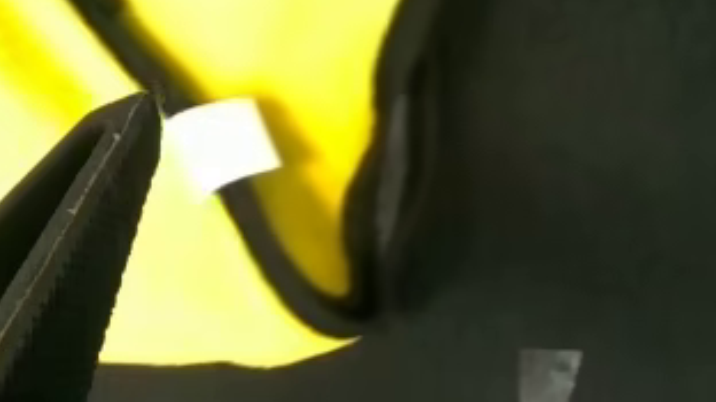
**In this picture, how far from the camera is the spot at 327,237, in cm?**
21.0 cm

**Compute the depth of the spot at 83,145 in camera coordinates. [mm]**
106 mm

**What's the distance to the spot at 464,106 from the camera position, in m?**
0.234 m

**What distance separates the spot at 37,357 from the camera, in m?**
0.080 m

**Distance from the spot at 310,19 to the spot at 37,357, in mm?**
140 mm

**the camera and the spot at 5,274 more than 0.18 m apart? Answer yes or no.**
no

